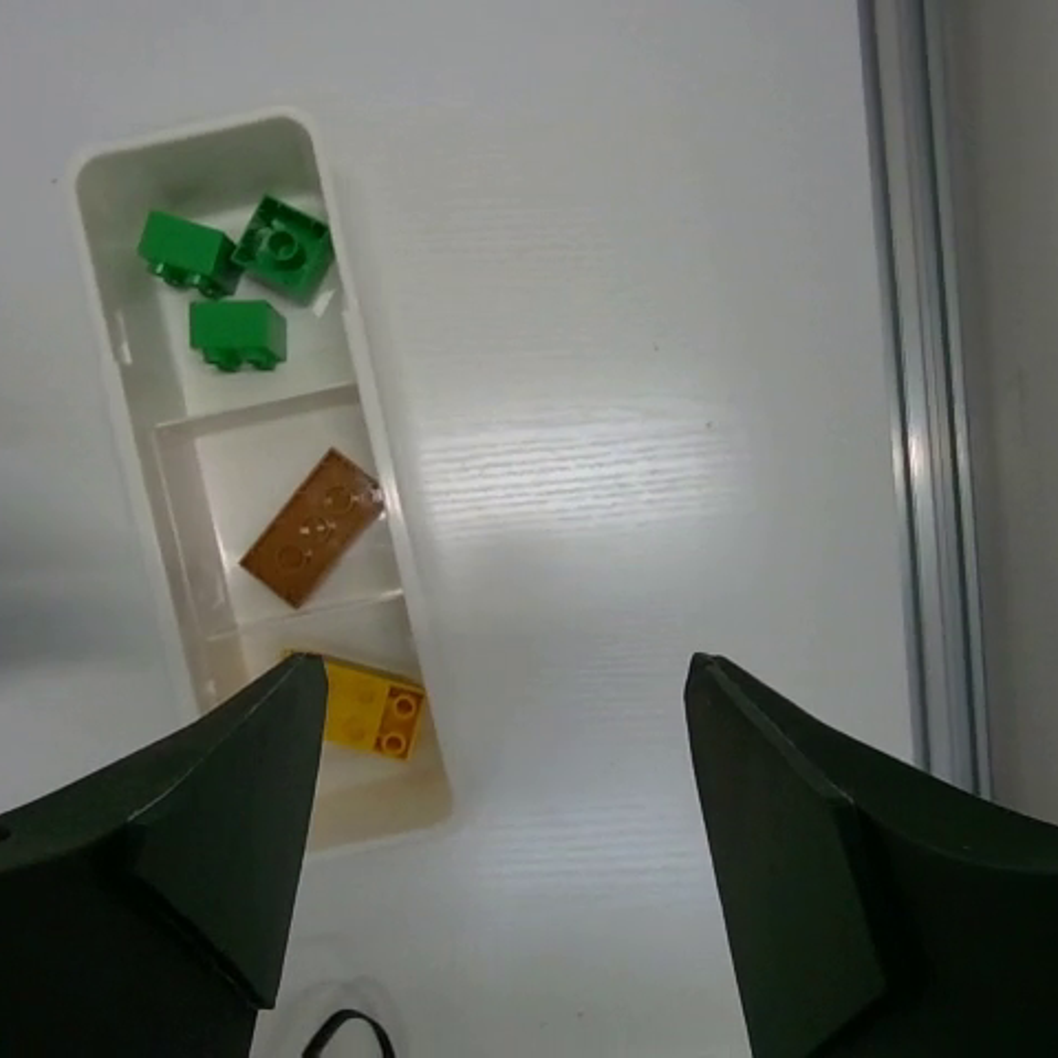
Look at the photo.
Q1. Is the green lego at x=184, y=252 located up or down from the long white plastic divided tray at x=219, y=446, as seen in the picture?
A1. up

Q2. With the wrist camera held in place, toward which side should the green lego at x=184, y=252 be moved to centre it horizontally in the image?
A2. right

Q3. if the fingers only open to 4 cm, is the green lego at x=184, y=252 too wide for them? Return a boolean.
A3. False

